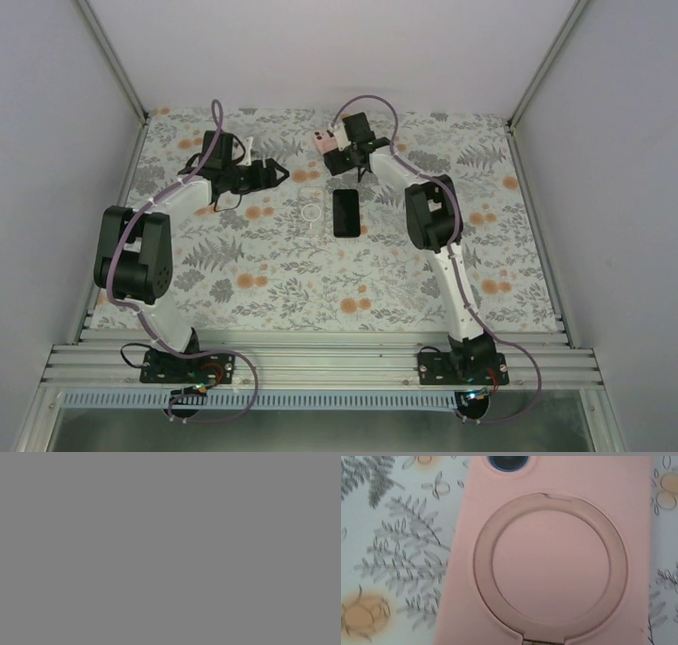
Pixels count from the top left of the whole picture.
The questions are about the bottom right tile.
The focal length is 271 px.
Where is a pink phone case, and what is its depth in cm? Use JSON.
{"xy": [547, 593], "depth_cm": 9.8}
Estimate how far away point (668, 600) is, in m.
0.11
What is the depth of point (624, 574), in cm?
10.1
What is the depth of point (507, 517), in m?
0.10
